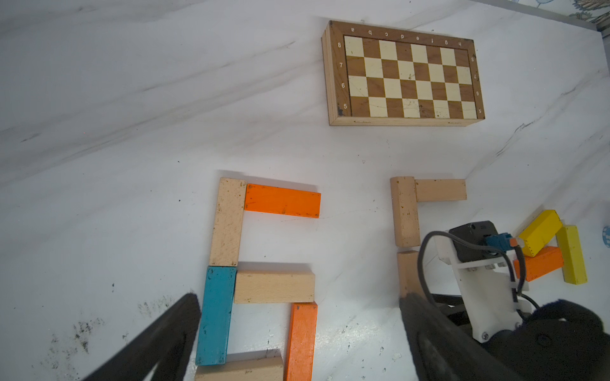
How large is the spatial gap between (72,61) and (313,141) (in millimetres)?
274

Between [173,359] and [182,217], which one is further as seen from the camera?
[182,217]

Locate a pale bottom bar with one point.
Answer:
(240, 369)

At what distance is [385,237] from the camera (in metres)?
0.293

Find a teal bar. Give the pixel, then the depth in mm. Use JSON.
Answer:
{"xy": [216, 313], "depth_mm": 221}

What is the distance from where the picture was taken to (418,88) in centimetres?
29.7

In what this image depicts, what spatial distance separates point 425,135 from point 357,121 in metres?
0.126

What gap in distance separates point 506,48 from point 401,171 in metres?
0.330

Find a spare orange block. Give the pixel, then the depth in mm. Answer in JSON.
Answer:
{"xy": [539, 264], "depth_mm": 337}

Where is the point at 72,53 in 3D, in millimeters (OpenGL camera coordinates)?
(-245, 131, -227)

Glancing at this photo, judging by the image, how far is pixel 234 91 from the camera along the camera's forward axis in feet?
0.870

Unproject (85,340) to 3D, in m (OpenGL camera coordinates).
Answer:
(-0.208, -0.140, -0.205)

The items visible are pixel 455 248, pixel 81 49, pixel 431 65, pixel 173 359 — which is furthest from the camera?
pixel 431 65

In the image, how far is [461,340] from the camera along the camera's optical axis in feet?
0.221

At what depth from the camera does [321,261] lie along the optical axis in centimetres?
26.8

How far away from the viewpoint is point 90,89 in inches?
8.97

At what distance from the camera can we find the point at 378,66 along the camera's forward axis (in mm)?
284

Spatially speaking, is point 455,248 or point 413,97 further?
point 413,97

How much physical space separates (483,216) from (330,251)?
262 millimetres

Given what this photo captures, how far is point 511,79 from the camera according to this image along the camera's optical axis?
0.388m

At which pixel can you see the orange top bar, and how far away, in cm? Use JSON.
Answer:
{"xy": [281, 200], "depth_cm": 25.1}
